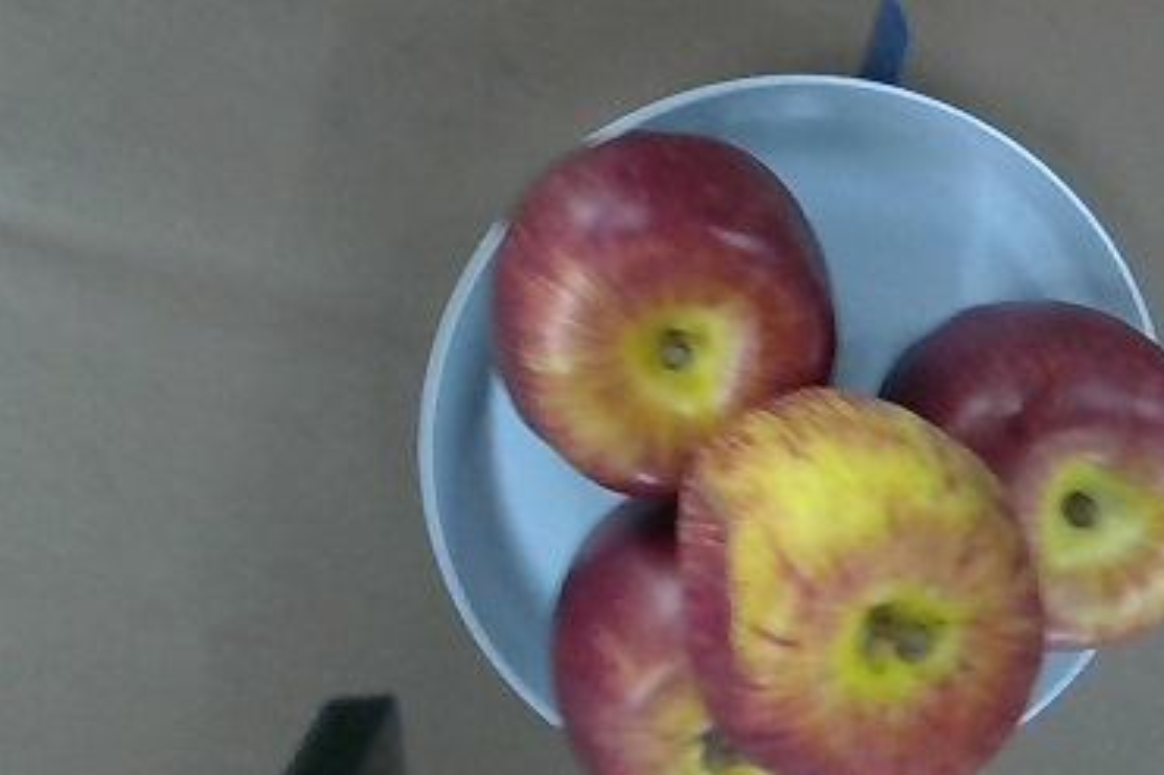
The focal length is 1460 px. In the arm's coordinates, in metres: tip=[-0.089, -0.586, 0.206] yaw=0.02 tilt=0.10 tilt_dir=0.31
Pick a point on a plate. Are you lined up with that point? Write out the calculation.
Plate: at (936, 214)
Going straight down, the gripper lands at: (754, 505)
Gap right in the picture: about 0.057 m
Gap up in the picture: about 0.040 m
Picture right, in the arm's axes = (cos(yaw), sin(yaw)) = (cos(0.02), sin(0.02)) = (1.000, 0.020)
Picture up, in the arm's axes = (-sin(yaw), cos(yaw)) = (-0.020, 1.000)
Move = gap right * picture right + gap up * picture up = 0.057 * (1.000, 0.020) + 0.040 * (-0.020, 1.000) = (0.056, 0.041) m
New position = tip + move = (-0.089, -0.586) + (0.056, 0.041) = (-0.033, -0.545) m
Length of the move = sqrt(0.056^2 + 0.041^2) = 0.069 m
Lined up (within 0.02 m)? 0.069 >= 0.02, so no
